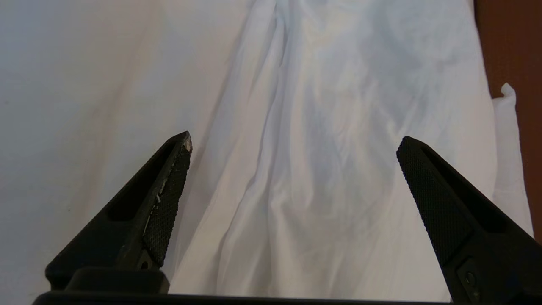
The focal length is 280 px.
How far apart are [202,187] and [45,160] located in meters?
0.06

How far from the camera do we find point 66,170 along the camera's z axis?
103 millimetres

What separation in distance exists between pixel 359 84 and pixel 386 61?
0.04 m

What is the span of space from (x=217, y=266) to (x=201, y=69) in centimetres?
10.4

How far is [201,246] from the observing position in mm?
136

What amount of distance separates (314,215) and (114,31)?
0.14 m

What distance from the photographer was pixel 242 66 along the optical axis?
16.7 centimetres

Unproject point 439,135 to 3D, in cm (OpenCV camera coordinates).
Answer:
(14.6, -1.7, 24.1)

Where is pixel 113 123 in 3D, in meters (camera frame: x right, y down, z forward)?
(-0.066, -0.013, 0.115)

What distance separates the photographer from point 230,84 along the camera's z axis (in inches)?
6.27

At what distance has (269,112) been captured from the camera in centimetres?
17.4

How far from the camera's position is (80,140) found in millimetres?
106

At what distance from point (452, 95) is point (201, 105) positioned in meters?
0.23

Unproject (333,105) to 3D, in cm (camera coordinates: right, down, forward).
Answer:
(4.5, -3.6, 20.1)

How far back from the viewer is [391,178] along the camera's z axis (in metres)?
0.20

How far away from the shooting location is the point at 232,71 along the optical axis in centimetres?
16.2

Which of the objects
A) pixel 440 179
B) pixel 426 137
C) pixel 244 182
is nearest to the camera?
pixel 440 179

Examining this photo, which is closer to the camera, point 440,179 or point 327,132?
point 440,179

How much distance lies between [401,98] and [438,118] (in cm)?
4.3

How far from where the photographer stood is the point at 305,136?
18.3 cm

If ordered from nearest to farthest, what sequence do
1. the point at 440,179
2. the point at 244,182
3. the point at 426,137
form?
the point at 440,179
the point at 244,182
the point at 426,137

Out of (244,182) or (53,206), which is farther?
(244,182)

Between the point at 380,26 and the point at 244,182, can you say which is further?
the point at 380,26
